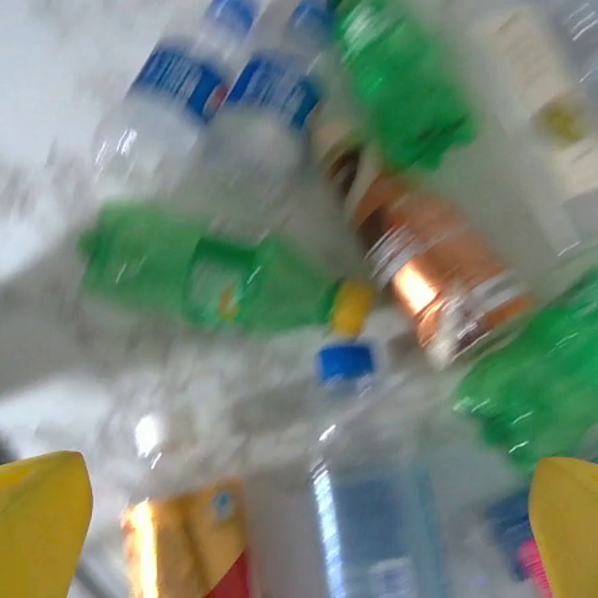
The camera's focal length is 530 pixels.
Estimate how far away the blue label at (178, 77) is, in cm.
31.2
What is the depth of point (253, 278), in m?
0.274
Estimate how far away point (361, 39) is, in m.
0.315
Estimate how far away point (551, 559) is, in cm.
8.7
